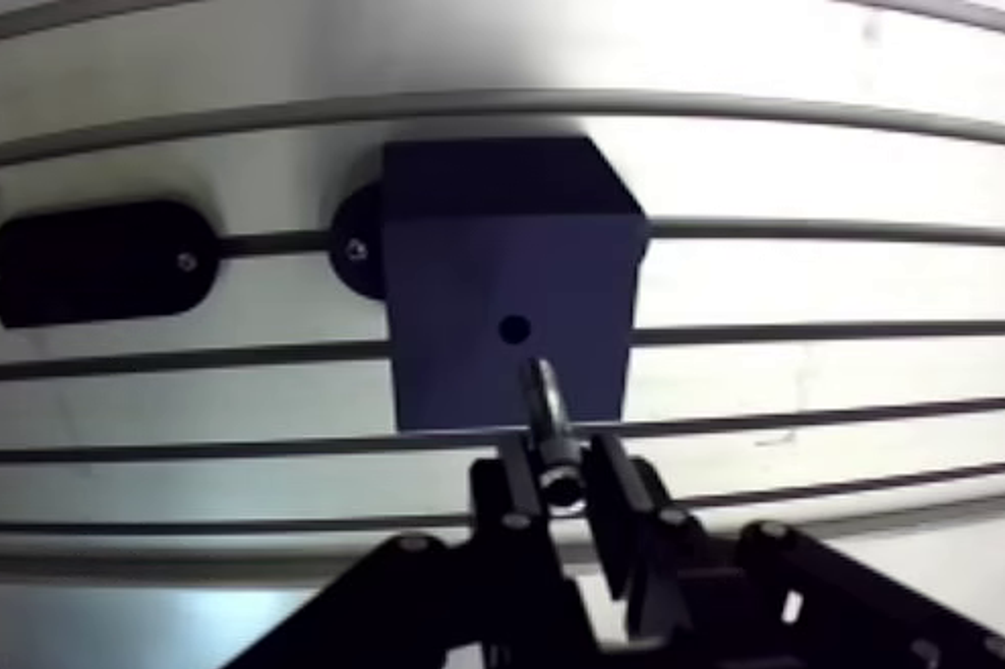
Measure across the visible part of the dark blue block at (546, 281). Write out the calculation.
True span ~ 7.3 cm
Edges: (386, 287), (636, 278)
Span in pixels = sqrt((636 - 386)**2 + (287 - 278)**2) = 250 px
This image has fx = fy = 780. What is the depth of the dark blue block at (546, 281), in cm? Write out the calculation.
Depth = focal length * true span / span in pixels = 780 * 7.3 / 250 = 22.8 cm
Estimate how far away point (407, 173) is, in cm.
23.9
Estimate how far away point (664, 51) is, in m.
0.246
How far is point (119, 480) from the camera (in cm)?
35.8
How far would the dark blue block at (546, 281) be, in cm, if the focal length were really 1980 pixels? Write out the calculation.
Depth = focal length * true span / span in pixels = 1980 * 7.3 / 250 = 57.8 cm
